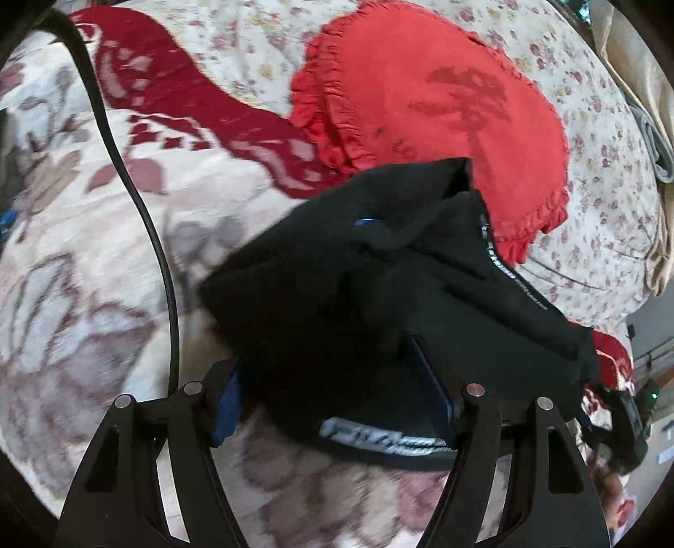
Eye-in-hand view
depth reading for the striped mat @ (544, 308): Not in this picture.
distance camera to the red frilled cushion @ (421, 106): 20.1 cm.
